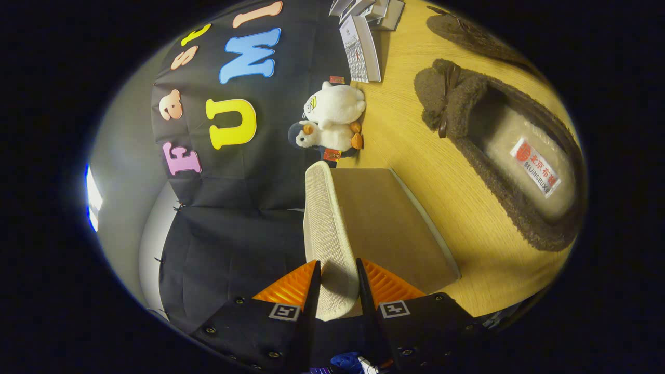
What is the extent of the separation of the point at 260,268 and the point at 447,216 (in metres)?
0.837

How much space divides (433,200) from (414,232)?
70mm

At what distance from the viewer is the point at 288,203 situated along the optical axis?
1.046 m

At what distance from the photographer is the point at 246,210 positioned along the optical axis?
0.933 meters

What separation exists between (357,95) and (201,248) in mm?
1069

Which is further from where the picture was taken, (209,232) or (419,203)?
(209,232)

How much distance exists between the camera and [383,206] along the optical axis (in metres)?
0.221

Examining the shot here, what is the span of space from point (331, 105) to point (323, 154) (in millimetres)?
165

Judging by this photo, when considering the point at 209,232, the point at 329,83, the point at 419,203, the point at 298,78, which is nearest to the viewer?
the point at 419,203

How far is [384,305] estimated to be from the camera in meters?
0.066

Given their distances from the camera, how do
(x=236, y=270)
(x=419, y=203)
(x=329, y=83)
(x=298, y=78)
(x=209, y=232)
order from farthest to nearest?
1. (x=209, y=232)
2. (x=236, y=270)
3. (x=298, y=78)
4. (x=329, y=83)
5. (x=419, y=203)

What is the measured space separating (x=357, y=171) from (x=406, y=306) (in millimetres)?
234

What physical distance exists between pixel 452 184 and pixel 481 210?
2.34 inches

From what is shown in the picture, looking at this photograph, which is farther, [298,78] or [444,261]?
[298,78]

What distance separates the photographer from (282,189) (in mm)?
967

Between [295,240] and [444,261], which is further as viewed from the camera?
[295,240]

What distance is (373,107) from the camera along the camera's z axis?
372 mm

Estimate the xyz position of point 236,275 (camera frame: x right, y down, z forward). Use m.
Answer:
(-0.497, 0.459, 0.638)

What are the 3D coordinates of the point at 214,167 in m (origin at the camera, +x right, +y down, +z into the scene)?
(-0.701, -0.171, 0.784)

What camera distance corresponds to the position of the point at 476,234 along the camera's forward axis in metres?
0.147

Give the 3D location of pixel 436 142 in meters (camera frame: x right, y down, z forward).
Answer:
(0.142, -0.084, 0.205)

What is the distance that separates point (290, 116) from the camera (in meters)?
0.700

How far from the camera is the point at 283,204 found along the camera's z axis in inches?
41.04
